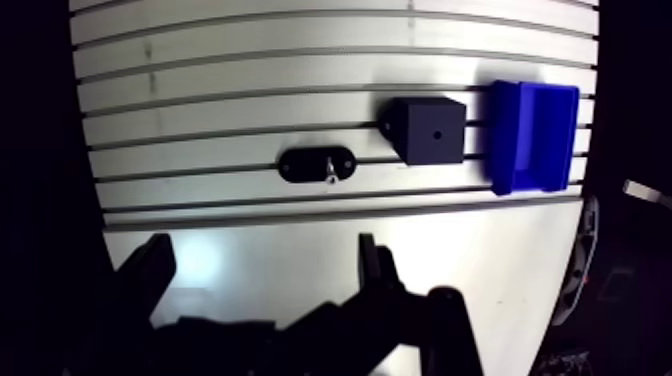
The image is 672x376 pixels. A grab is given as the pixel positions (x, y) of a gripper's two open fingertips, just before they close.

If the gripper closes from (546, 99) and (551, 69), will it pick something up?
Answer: Yes

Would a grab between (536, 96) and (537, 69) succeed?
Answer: Yes

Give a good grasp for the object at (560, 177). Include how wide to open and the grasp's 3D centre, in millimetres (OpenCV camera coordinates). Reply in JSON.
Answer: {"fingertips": [[537, 94], [539, 72]], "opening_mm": 31, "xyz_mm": [283, -158, 454]}

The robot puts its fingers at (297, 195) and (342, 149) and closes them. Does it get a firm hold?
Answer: Yes

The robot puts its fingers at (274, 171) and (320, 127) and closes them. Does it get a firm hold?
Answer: No

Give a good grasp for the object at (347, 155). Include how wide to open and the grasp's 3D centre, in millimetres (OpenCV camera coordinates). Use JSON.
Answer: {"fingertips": [[325, 146], [330, 194]], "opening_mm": 67, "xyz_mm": [-5, -36, 500]}

